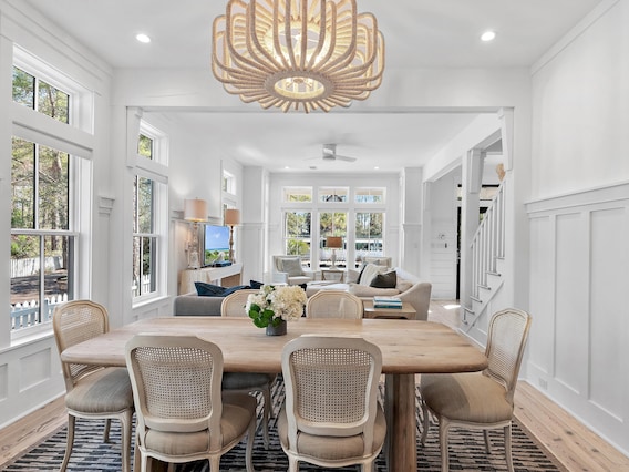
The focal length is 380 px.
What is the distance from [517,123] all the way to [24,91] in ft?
13.9

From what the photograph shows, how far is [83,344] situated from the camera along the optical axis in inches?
84.0

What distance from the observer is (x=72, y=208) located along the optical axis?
354 cm

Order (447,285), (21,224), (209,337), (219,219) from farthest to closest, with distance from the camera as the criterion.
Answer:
(447,285) → (219,219) → (21,224) → (209,337)

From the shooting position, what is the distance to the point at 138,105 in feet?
12.5

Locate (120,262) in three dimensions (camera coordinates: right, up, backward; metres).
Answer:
(-1.92, -0.26, -3.82)

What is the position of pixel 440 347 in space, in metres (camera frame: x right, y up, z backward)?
(0.68, -0.60, -2.04)

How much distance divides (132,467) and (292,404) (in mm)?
1328

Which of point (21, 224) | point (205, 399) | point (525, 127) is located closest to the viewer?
point (205, 399)

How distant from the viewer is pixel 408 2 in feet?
8.58

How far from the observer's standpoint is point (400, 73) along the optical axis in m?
3.62

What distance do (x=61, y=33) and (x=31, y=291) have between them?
6.88 feet

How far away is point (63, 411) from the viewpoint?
299 cm

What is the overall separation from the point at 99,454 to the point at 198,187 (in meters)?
4.40

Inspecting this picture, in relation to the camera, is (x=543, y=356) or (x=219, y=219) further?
(x=219, y=219)

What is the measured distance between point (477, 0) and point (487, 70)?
1.14m

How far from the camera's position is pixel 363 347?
5.03 ft

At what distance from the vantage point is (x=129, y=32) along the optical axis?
316 cm

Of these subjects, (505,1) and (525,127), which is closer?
(505,1)

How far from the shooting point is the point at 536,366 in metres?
3.43

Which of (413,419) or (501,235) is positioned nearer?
(413,419)

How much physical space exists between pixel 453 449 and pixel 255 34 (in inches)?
106

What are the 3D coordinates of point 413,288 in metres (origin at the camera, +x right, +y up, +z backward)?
(1.22, -0.65, -4.63)
